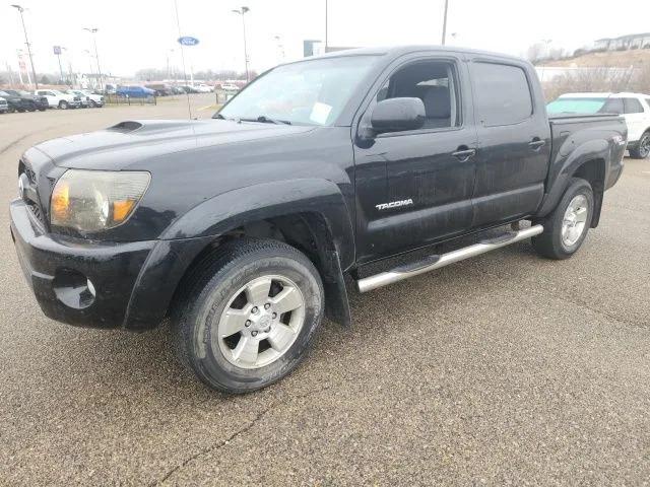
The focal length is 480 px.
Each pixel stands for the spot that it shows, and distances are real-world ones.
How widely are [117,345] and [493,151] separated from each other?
2812mm

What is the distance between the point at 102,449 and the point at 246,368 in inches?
28.8

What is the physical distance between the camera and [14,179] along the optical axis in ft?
27.5

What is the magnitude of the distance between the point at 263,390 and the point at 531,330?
183 cm

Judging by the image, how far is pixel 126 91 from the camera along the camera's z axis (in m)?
51.2

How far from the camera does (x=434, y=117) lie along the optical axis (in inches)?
130

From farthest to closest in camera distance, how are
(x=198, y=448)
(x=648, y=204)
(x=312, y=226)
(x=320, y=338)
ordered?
1. (x=648, y=204)
2. (x=320, y=338)
3. (x=312, y=226)
4. (x=198, y=448)

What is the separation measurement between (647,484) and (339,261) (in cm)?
170

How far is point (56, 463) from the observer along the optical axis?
2.04m

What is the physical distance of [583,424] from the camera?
7.54 ft

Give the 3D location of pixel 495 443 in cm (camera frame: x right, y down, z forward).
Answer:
(77, 91, 217)

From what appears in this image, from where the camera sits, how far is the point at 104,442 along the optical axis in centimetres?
216

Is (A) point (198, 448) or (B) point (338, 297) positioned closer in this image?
(A) point (198, 448)

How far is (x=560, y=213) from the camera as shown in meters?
4.22

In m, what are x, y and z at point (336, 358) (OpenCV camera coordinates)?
(0.07, 0.69, 2.86)

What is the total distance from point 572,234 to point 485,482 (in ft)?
10.7

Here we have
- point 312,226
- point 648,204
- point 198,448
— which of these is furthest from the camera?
point 648,204

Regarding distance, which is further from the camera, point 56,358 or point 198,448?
point 56,358

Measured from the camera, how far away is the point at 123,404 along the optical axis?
95.0 inches

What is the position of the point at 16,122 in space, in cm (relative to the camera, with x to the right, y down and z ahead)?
(-1440, -567, 2233)

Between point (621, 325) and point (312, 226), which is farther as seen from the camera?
point (621, 325)

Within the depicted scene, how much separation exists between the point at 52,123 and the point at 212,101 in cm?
2295

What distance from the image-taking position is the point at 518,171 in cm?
364
